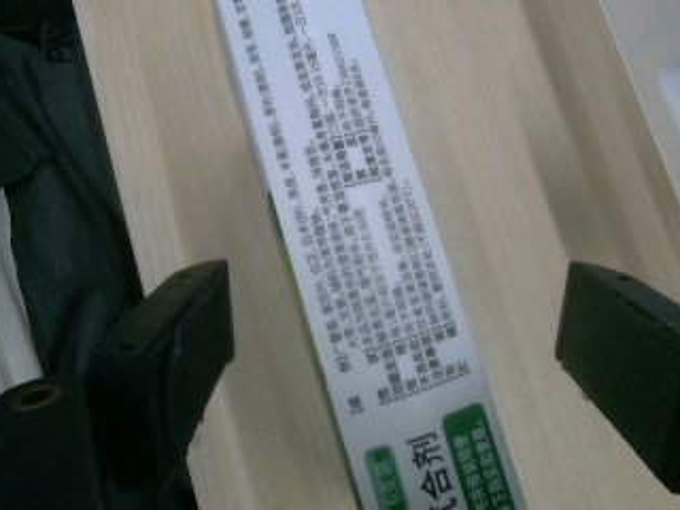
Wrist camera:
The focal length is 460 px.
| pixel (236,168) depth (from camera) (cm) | 18 |
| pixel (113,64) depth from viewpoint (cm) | 18 |
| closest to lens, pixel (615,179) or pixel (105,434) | pixel (105,434) |
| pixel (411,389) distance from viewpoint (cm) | 8 |
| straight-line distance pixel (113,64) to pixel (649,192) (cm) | 22 |
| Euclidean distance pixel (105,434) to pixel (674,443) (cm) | 8 |
